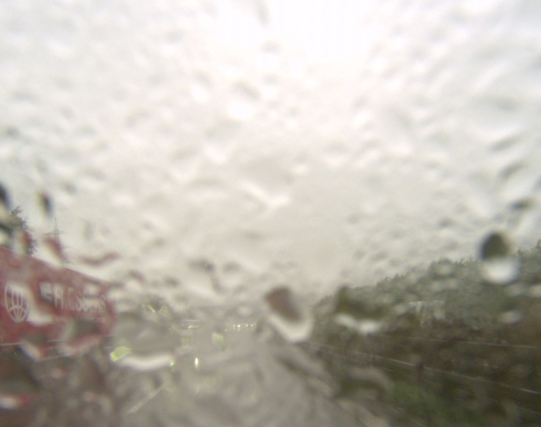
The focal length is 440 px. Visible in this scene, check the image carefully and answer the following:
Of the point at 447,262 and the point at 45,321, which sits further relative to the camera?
the point at 447,262

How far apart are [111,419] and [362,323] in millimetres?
9591

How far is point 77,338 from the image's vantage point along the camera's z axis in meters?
17.0

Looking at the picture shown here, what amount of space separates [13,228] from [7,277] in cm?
2471

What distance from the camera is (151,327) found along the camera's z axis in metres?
30.2

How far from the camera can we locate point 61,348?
15.4 meters

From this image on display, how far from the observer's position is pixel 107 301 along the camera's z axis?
2153cm

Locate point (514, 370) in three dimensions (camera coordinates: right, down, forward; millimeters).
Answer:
(2696, 1757, 4853)

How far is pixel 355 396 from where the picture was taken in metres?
8.70

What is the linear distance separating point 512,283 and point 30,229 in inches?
2022

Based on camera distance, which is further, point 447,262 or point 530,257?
point 447,262

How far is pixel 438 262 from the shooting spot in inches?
3099

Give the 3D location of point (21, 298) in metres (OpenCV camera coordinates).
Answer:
(-7.93, 2.64, 13.15)

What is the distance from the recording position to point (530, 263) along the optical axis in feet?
168

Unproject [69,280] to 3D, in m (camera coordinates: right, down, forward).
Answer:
(-8.14, 2.67, 16.95)

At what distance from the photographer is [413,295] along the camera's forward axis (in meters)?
77.9

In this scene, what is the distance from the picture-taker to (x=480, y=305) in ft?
168

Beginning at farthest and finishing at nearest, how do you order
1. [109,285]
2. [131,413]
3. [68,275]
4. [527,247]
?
[527,247]
[109,285]
[68,275]
[131,413]

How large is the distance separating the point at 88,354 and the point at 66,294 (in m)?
3.11

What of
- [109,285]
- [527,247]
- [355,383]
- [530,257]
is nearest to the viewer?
[355,383]

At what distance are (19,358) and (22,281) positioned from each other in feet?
8.90

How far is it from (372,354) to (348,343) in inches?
29.7

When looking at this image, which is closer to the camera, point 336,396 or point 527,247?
point 336,396
